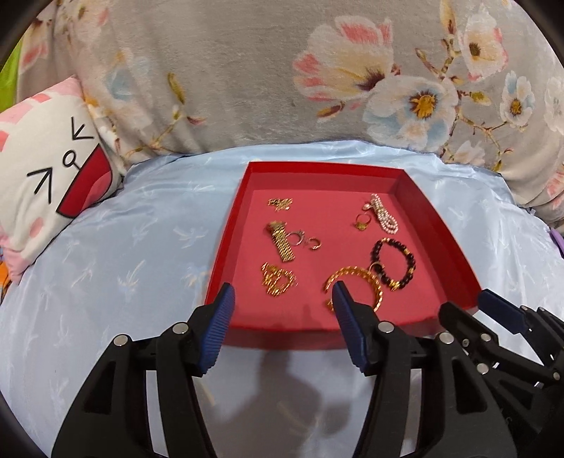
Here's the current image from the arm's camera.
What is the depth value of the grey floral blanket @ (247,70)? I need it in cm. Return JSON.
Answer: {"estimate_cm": 29.5}
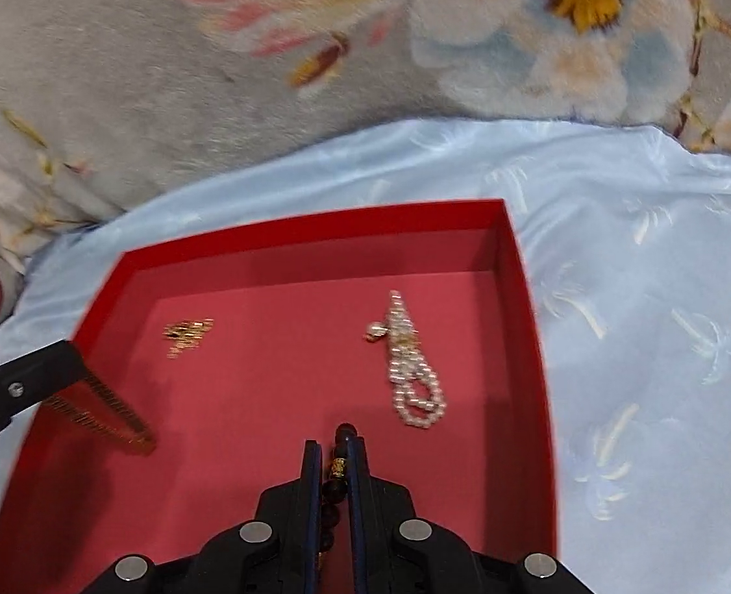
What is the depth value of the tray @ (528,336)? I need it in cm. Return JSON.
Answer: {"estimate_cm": 14.2}
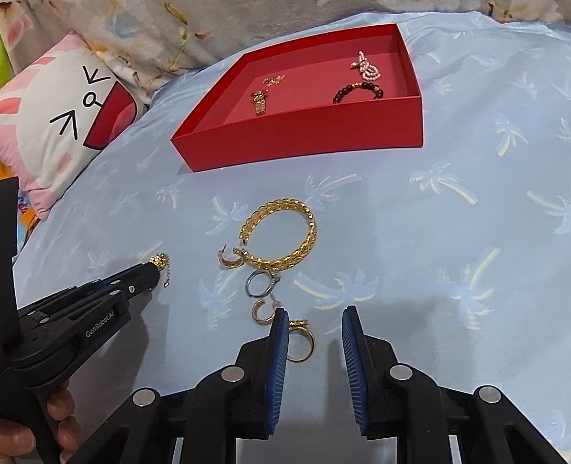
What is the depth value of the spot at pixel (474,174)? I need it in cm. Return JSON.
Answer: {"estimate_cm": 18.7}
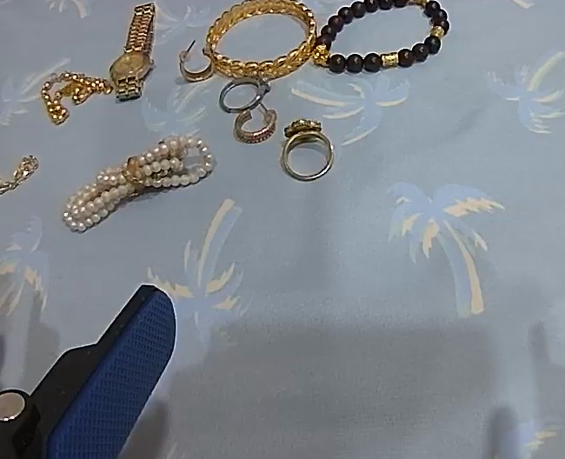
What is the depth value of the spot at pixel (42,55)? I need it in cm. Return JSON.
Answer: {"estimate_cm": 29.0}
